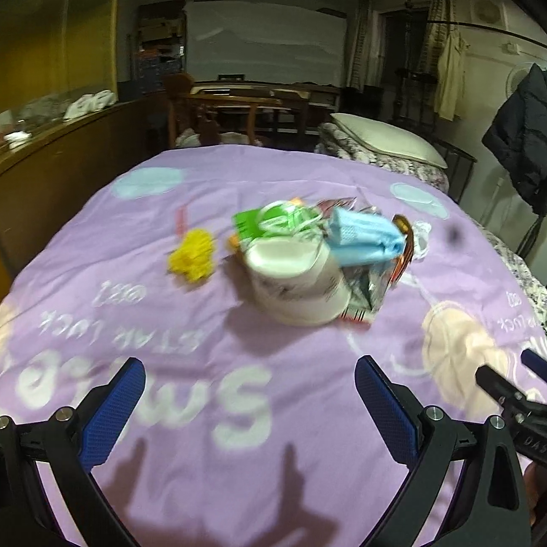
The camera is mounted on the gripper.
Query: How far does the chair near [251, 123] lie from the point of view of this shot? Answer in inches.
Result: Approx. 36.9 in.
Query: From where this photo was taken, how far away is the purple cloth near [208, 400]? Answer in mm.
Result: Approx. 184 mm.
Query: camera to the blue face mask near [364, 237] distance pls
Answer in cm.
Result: Approx. 18.5 cm.
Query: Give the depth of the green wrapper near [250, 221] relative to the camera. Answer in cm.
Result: Approx. 24.2 cm.
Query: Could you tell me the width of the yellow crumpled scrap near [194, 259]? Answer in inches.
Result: Approx. 1.7 in.
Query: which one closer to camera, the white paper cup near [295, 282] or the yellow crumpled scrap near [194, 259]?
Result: The white paper cup.
